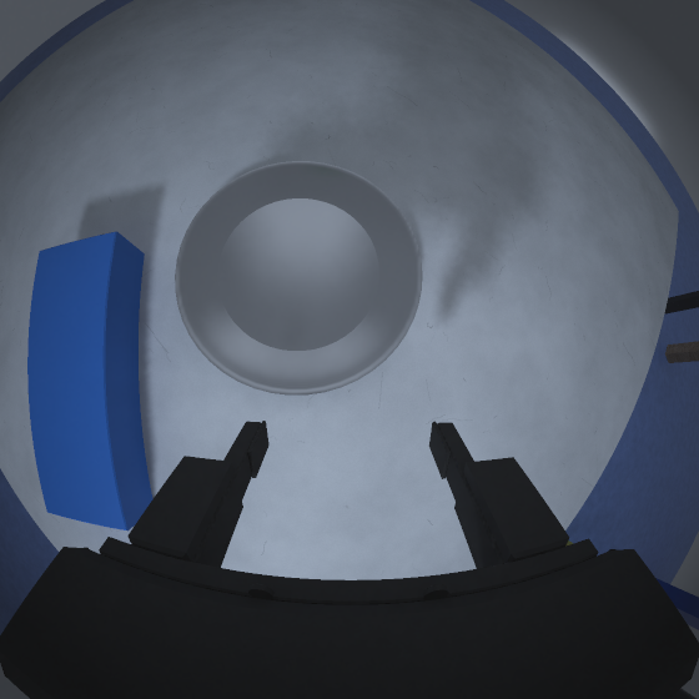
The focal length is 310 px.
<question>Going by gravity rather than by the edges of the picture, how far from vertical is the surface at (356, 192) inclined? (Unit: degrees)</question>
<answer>68°.</answer>
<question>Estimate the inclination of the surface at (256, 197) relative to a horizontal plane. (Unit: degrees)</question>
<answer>20°.</answer>
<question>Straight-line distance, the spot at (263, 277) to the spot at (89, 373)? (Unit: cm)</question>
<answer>10.8 cm.</answer>
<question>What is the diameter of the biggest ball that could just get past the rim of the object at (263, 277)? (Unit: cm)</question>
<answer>13.6 cm.</answer>
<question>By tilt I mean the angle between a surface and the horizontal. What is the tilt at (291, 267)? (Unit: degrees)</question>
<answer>0°.</answer>
